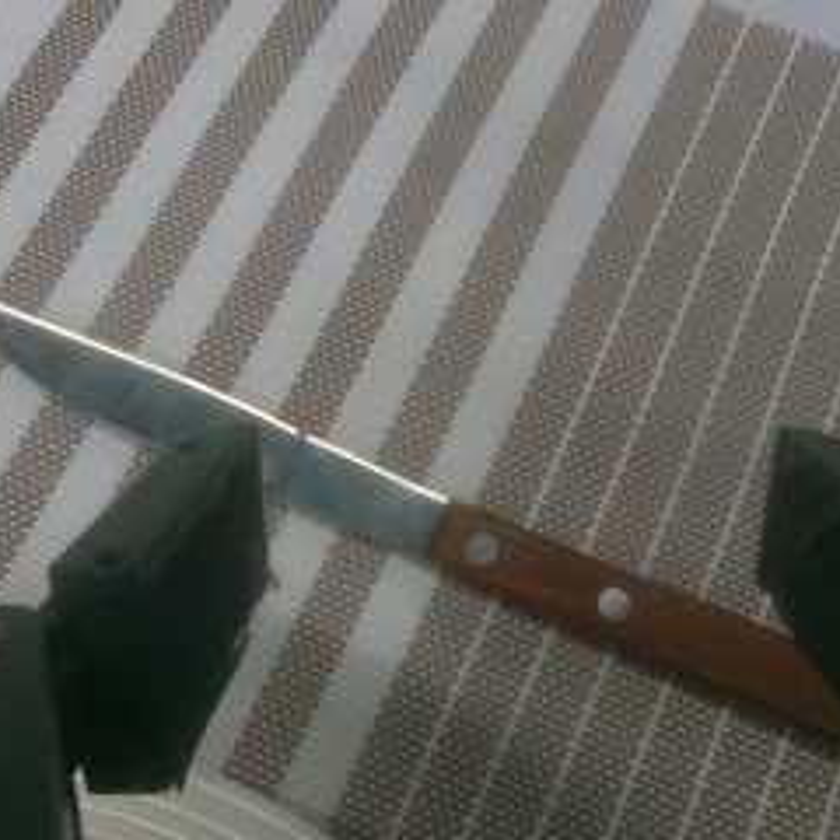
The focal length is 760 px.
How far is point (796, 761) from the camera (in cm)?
15.7
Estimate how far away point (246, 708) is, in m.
0.154
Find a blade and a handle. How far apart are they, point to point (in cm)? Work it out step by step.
Blade: pixel (141, 397), depth ≈ 16.7 cm
Handle: pixel (694, 638), depth ≈ 15.8 cm
Gap in the image plane ≈ 12.9 cm
Depth gap = 16.7 − 15.8 = 0.9 cm
Total distance = √(gap in the image plane² + depth gap²) = √(12.9² + 0.9²) = 12.9 cm
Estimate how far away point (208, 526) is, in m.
0.079
